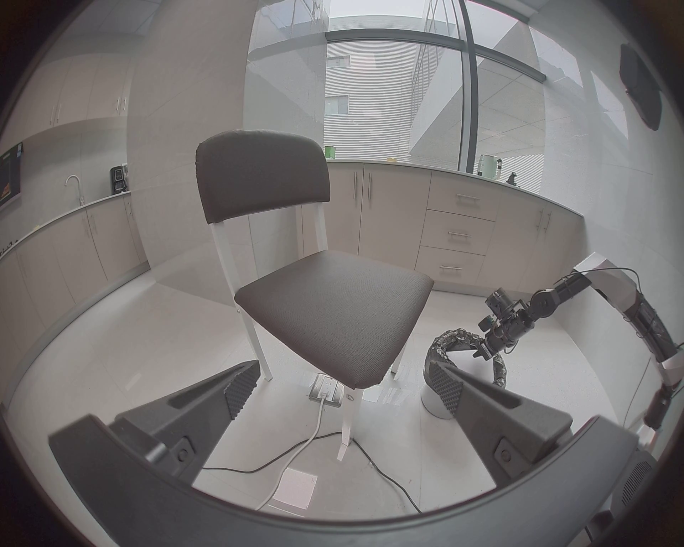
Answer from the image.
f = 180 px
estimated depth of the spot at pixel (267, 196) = 0.407 metres
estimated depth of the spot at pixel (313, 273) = 0.474 metres
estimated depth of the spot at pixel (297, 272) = 0.475 metres
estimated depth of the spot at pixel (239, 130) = 0.312 metres
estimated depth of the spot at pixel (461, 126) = 1.052 metres
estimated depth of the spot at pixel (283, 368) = 0.681 metres
